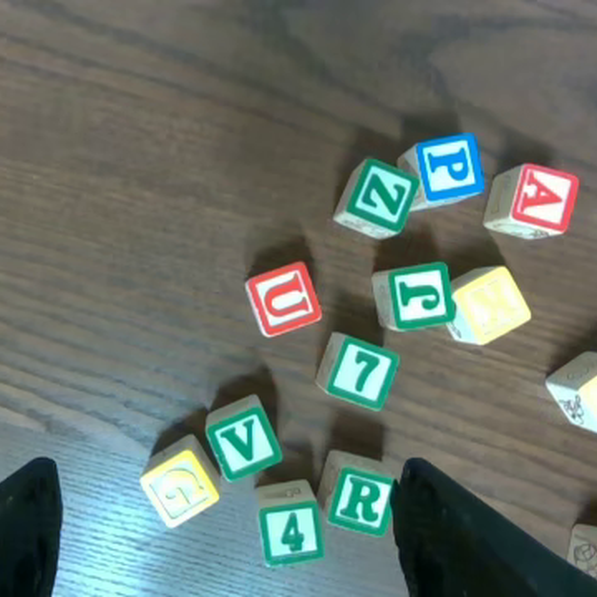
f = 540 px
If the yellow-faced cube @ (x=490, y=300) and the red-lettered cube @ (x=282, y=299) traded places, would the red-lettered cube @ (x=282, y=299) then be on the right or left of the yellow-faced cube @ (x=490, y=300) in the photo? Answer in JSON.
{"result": "right"}
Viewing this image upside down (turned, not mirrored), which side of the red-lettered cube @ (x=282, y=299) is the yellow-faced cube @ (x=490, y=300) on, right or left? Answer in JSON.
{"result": "left"}
